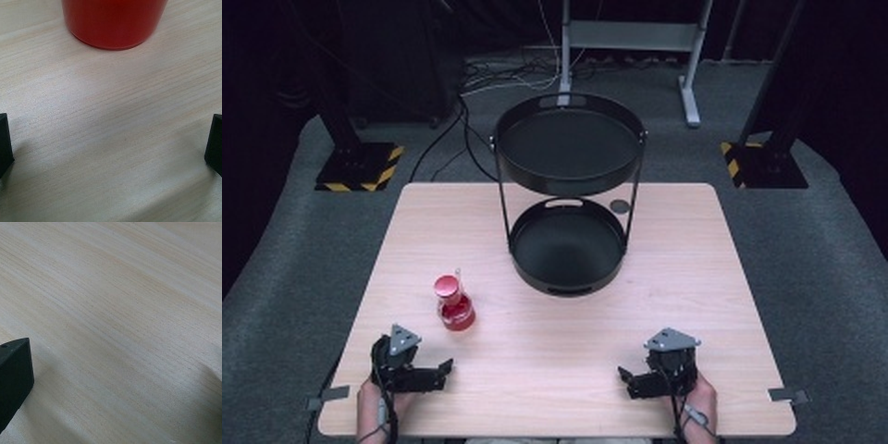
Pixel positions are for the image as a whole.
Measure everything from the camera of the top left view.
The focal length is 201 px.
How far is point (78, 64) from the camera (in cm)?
12.4
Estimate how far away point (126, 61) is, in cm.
12.5
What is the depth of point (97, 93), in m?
0.114
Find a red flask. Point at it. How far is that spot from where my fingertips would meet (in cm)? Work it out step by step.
Where the fingertips would meet: at (107, 122), depth ≈ 11.2 cm
Red flask: at (115, 21), depth ≈ 10.8 cm
Forward = object depth − fingertip depth = 10.8 − 11.2 = -0.4 cm
Right of the fingertips ≈ 0.4 cm
Down from the fingertips ≈ -5.5 cm
Straight-line distance = √(forward² + right² + down²) = √((-0.4)² + 0.4² + (-5.5)²) = 5.5 cm
